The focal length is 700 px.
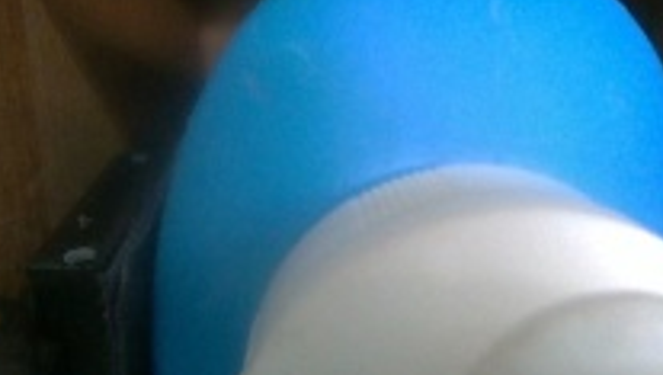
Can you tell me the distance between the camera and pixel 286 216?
0.228 feet

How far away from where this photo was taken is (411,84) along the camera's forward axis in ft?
0.225

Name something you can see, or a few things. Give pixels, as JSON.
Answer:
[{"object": "blue white-capped bottle", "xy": [424, 222]}]

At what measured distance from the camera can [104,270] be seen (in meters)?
0.069

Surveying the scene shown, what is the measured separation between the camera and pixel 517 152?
2.75 inches

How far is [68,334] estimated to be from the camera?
0.231 feet

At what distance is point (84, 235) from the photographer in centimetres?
7.5

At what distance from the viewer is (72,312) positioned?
2.74 inches

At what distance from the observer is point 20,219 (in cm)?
7.4
